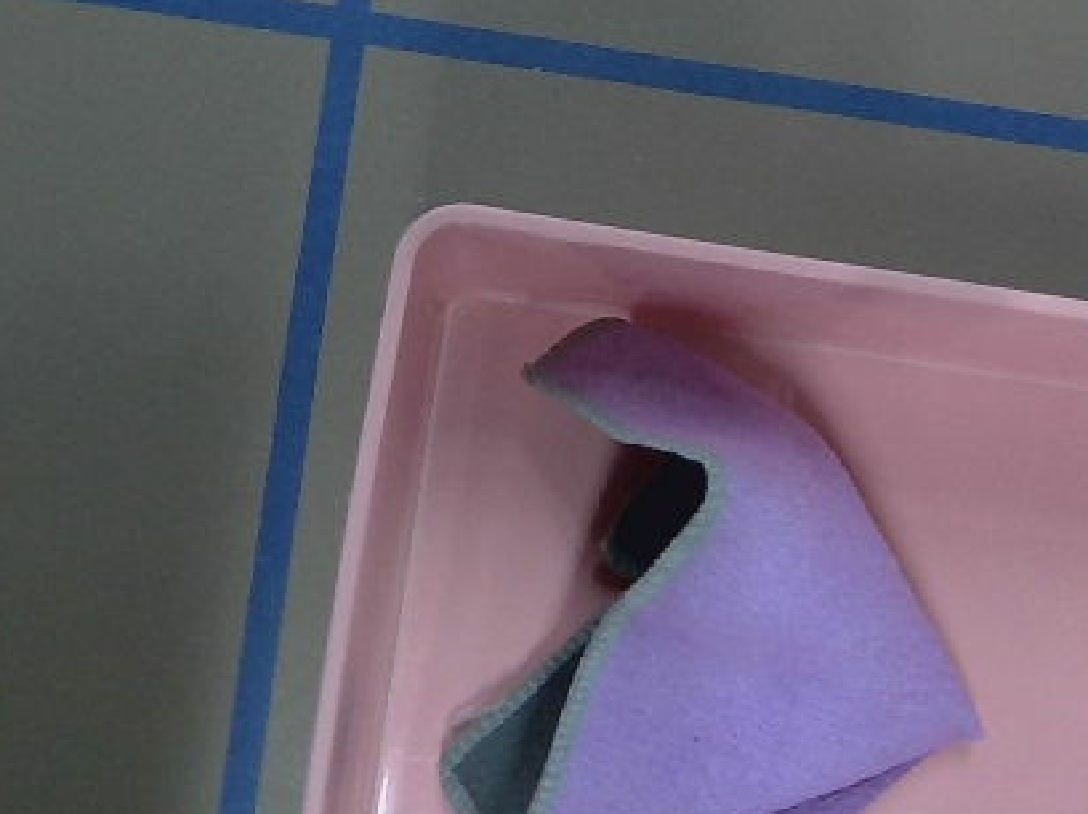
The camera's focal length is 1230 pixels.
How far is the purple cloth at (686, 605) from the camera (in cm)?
33.9
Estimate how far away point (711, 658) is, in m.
0.314
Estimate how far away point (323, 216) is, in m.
0.363
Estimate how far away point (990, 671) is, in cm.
37.0
